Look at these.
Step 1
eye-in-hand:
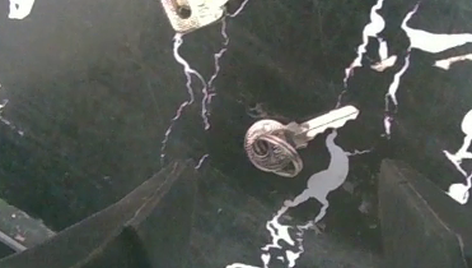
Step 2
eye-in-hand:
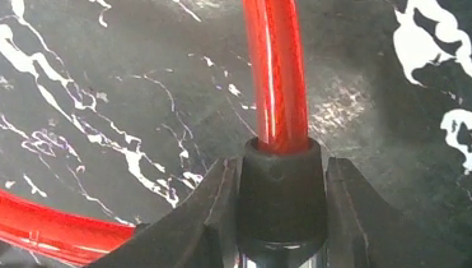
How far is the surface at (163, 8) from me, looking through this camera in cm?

Around 19.6 cm.

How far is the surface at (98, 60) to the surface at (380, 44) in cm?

Around 11.7 cm.

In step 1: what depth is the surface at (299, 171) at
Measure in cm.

Around 16.1 cm.

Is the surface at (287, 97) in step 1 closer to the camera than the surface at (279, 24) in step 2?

No.

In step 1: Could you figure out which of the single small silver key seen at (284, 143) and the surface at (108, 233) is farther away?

The single small silver key seen at (284, 143).

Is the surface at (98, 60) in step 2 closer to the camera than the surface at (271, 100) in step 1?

No.

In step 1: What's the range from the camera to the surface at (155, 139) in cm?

Around 17.5 cm.

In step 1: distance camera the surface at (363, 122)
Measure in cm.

Around 14.7 cm.

